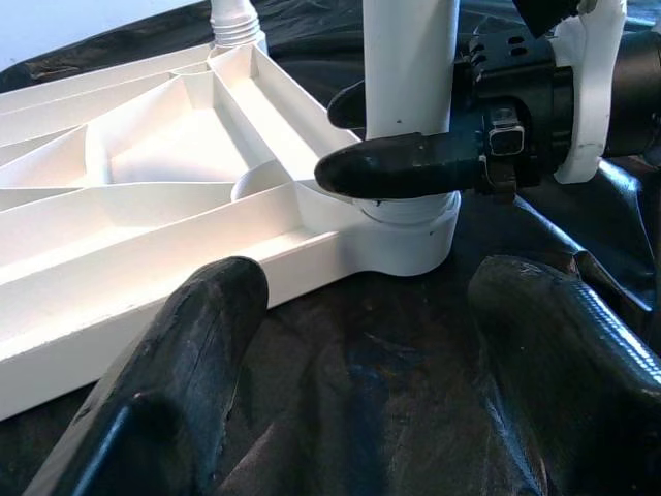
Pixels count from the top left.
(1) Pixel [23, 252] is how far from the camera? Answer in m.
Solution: Around 0.223 m.
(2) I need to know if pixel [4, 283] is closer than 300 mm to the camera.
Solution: Yes
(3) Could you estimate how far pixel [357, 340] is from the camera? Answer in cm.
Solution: Looks like 19.5 cm.
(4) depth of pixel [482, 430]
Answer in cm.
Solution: Maybe 16.0 cm.
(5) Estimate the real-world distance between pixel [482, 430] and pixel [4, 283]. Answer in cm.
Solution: That's roughly 20.3 cm.
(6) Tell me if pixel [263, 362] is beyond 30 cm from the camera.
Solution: No
